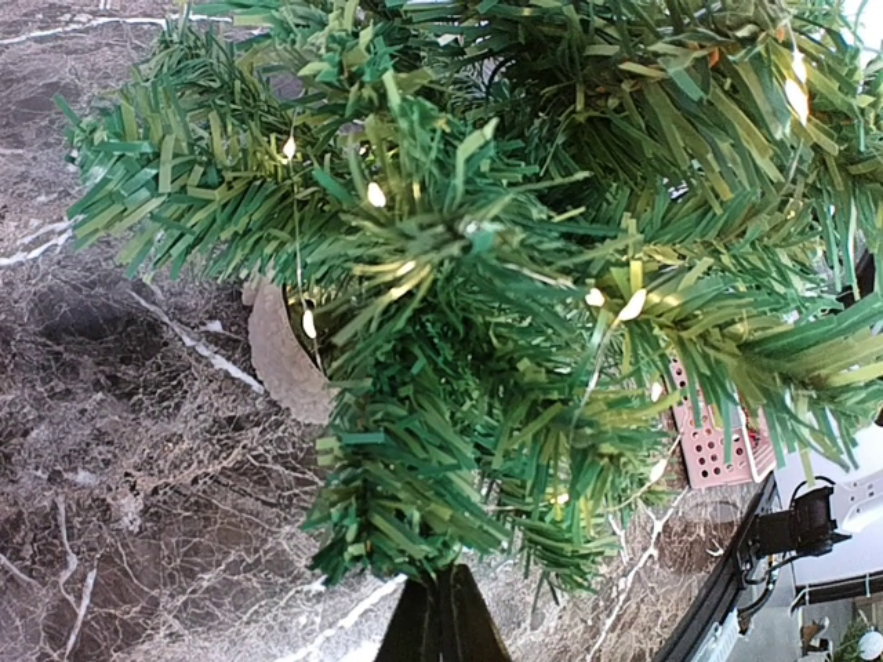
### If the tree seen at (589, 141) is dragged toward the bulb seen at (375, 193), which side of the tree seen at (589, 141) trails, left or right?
right

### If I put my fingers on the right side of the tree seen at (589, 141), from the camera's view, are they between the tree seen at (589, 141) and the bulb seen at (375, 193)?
no

